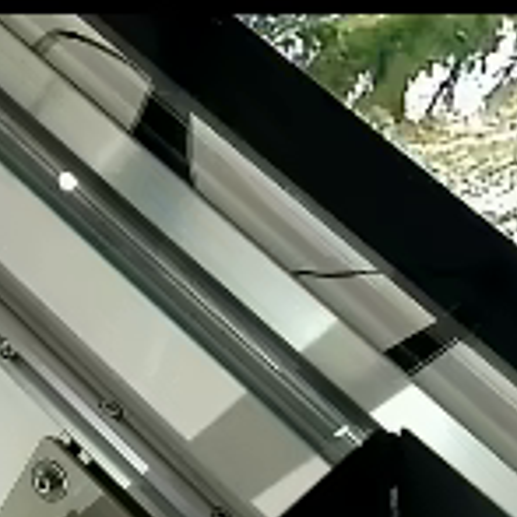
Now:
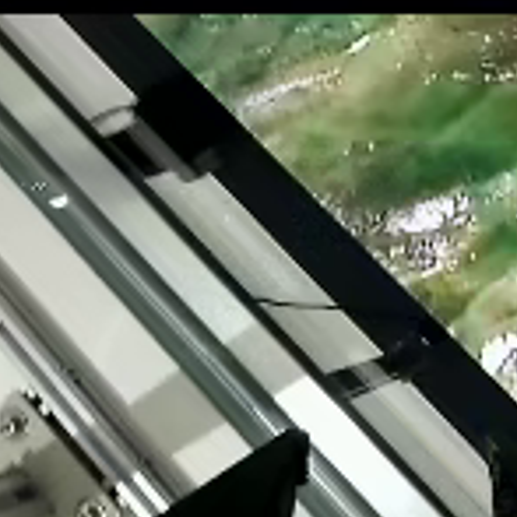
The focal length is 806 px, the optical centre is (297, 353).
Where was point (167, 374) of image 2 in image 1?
[233, 400]
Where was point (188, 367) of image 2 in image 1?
[260, 389]
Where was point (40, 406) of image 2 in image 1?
[79, 454]
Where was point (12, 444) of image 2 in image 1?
[52, 507]
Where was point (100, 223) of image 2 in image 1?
[127, 215]
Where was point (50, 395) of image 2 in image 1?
[90, 439]
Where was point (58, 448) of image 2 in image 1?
[108, 506]
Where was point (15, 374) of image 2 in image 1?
[43, 416]
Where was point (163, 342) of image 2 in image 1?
[225, 360]
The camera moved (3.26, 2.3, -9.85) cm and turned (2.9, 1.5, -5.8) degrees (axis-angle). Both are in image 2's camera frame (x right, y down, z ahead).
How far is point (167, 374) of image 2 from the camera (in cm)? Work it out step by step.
Same point in image 1: (233, 400)
Lens distortion: small
With the camera's turn undone = (233, 400) rotated by (-2.9, -1.5, 5.8) degrees = (205, 433)
Parallax in y = 433 − 374 = 59 px
Pixels from centre = 433 − 353 = 80 px
Depth = (focal length × move down − pixels from centre × move ahead) ÷ parallax = (806 × 2.3 − 80 × (-9.85)) ÷ 59 = (1853.8 − (-788)) ÷ 59 = 2641.8 ÷ 59 = 44.8 cm
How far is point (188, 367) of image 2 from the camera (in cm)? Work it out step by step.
Same point in image 1: (260, 389)
Lens distortion: small
With the camera's turn undone = (260, 389) rotated by (-2.9, -1.5, 5.8) degrees = (233, 425)
Parallax in y = 425 − 367 = 58 px
Pixels from centre = 425 − 353 = 72 px
Depth = (focal length × move down − pixels from centre × move ahead) ÷ parallax = (806 × 2.3 − 72 × (-9.85)) ÷ 58 = (1853.8 − (-709.2)) ÷ 58 = 2563 ÷ 58 = 44.2 cm
